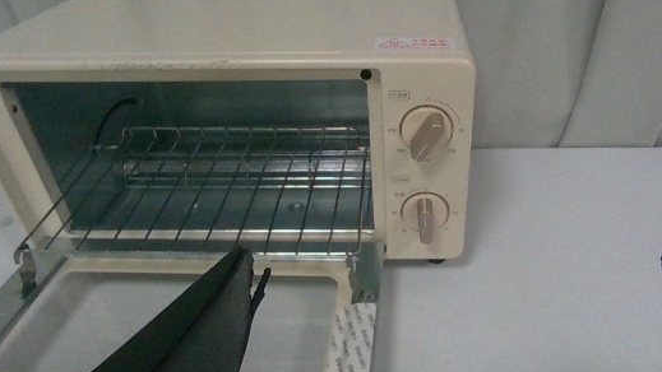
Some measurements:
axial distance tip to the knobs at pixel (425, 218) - 225 millimetres
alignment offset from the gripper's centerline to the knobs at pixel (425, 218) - right 12 millimetres / down 176 millimetres
